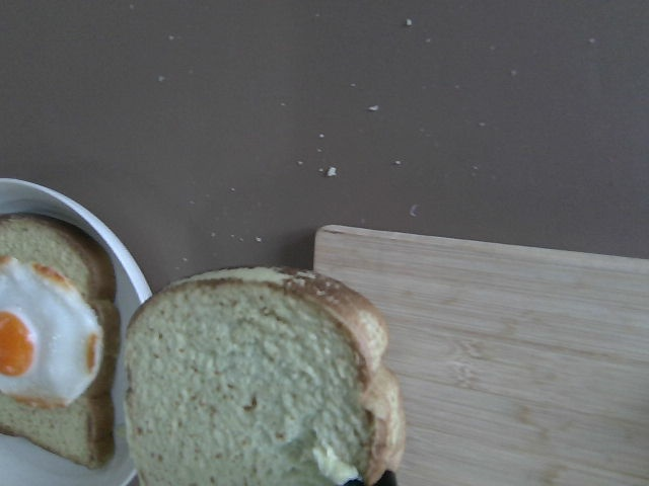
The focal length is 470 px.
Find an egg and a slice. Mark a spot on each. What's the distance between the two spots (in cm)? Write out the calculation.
Egg: at (51, 329), depth ≈ 25.6 cm
Slice: at (256, 369), depth ≈ 13.4 cm
Gap across the image ≈ 13.1 cm
Depth gap = 25.6 - 13.4 = 12.2 cm
Distance = √(gap across the image² + depth gap²) = √(13.1² + 12.2²) = 17.9 cm
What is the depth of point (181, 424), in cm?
14.5
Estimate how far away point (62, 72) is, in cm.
27.7
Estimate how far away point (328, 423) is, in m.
0.127
